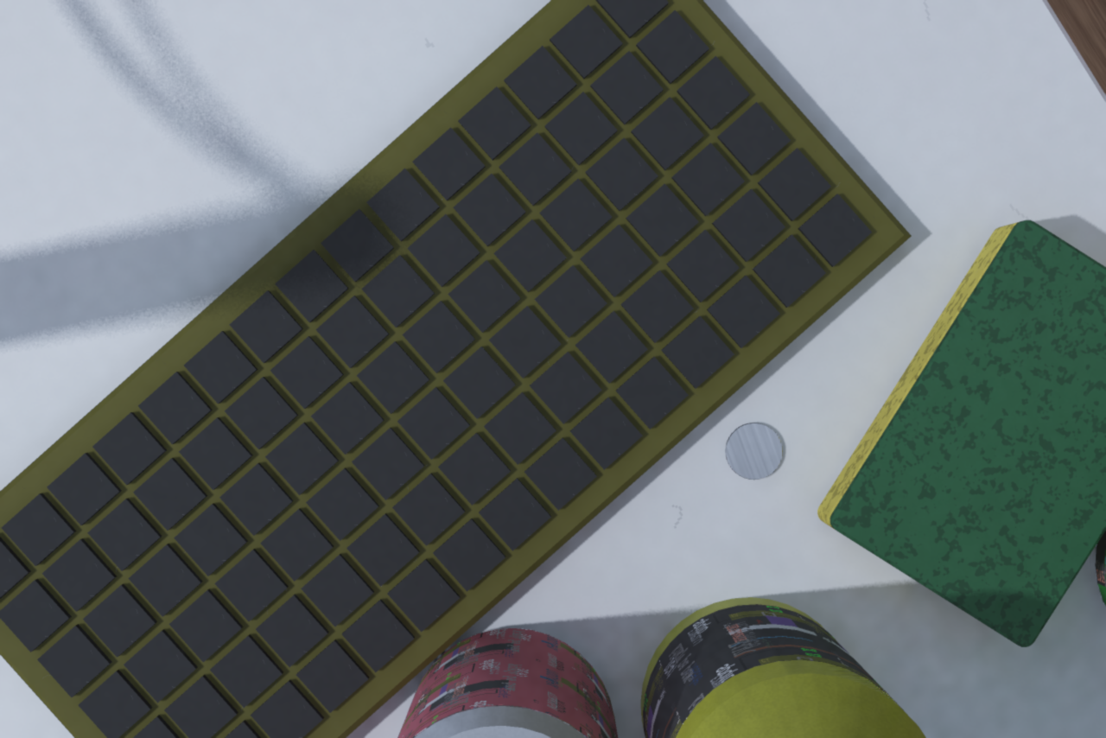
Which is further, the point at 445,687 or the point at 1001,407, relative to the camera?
the point at 1001,407

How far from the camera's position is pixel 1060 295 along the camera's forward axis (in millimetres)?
495

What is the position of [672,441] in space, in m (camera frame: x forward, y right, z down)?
(0.513, 0.037, 0.023)

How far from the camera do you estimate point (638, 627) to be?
52.7cm

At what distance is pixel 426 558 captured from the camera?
0.513 m

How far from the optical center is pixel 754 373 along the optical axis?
1.686ft

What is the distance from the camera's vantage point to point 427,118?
51.1 centimetres

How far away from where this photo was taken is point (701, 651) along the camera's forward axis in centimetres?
46.9

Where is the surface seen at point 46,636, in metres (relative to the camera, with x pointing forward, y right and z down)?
(0.510, -0.158, 0.083)

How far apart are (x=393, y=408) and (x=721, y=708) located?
15.7cm

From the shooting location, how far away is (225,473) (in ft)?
1.672

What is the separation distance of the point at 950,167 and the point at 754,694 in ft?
0.674

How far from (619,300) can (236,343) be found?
120mm

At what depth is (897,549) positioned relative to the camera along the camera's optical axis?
496 millimetres

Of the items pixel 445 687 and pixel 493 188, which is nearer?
pixel 445 687

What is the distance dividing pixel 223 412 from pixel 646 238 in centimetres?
14.3

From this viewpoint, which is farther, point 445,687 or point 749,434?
point 749,434
